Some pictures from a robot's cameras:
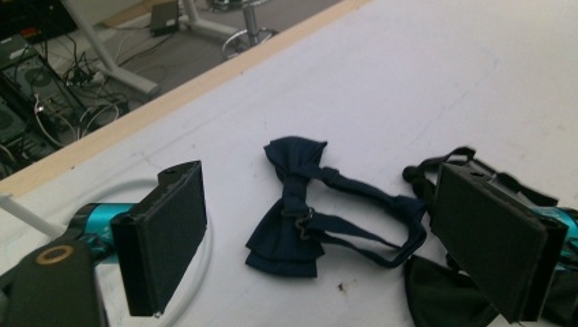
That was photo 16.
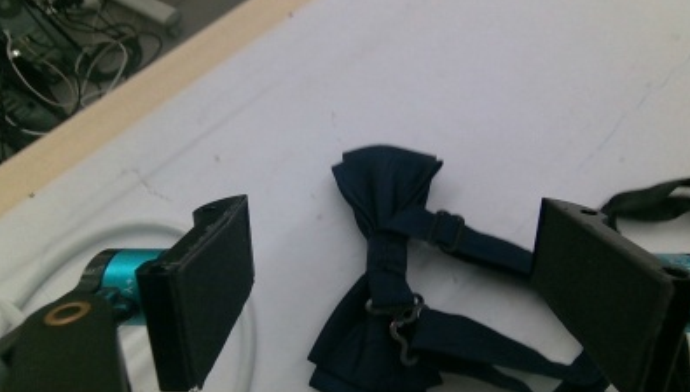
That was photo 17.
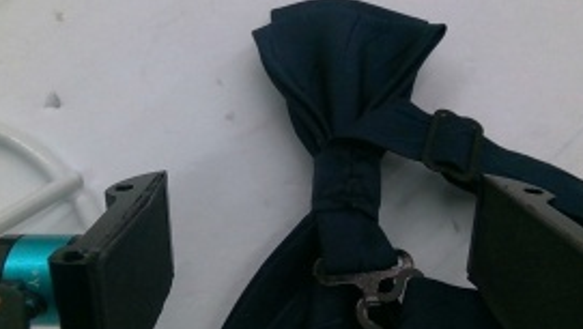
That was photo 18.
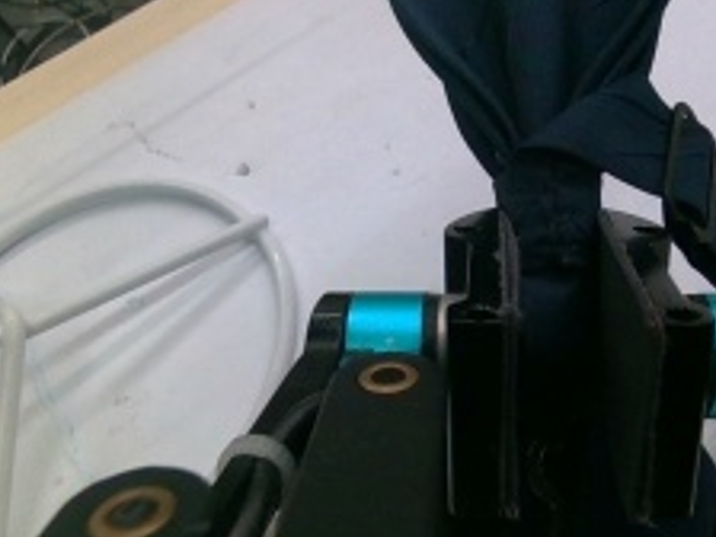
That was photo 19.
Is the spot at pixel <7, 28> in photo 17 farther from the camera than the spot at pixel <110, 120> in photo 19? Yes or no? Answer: yes
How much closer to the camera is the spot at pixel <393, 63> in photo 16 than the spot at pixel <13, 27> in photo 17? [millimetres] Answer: 808 millimeters
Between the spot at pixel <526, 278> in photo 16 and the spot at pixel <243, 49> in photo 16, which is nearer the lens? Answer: the spot at pixel <526, 278> in photo 16
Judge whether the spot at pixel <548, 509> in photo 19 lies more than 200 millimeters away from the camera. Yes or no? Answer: no
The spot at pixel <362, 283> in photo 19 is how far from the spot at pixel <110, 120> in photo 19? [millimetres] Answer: 141 millimeters
